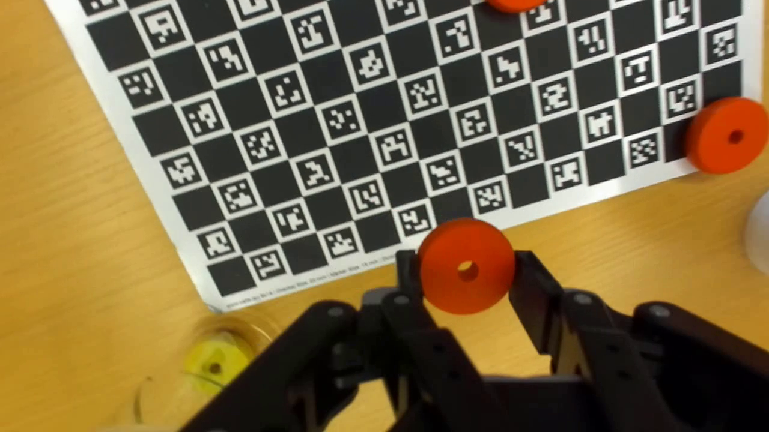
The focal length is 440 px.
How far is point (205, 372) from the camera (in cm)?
23.0
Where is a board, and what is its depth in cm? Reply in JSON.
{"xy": [334, 123], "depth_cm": 20.8}
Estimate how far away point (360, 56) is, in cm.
19.7
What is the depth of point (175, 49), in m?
0.191
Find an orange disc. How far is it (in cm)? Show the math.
Location: (465, 254)
Opposite edges: (462, 219), (472, 313)
Size in the image = √((472 − 462)² + (313 − 219)²) = 95 px
Actual size ≈ 3.6 cm
Distance = focal length × actual size / size in the image = 440 × 3.6 / 95 = 16.7 cm
